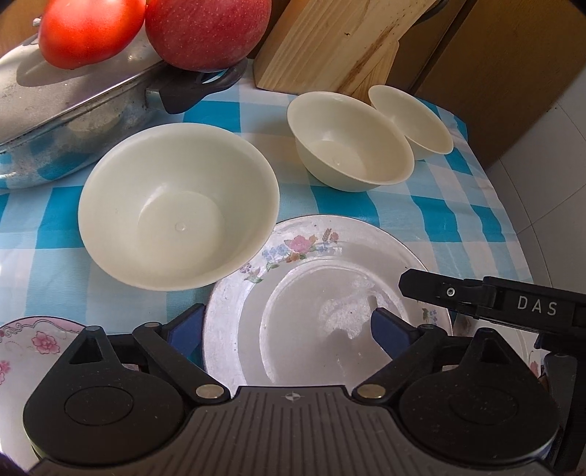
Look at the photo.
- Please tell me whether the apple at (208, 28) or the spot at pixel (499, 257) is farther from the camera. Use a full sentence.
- Of the pair the apple at (208, 28) and the spot at pixel (499, 257), the one farther out is the spot at pixel (499, 257).
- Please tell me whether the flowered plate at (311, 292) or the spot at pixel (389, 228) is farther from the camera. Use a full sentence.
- Of the pair the flowered plate at (311, 292) and the spot at pixel (389, 228), the one farther out is the spot at pixel (389, 228).
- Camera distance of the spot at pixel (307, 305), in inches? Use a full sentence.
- The spot at pixel (307, 305) sits 6.7 inches from the camera.
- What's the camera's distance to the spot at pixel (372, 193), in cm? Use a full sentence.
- The estimated depth of the spot at pixel (372, 193) from the camera is 24.5 centimeters.
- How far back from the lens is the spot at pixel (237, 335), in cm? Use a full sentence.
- The depth of the spot at pixel (237, 335) is 14.5 centimeters.
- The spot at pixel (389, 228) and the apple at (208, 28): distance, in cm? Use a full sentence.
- The segment joining the spot at pixel (389, 228) and the apple at (208, 28) has a length of 20.6 centimeters.
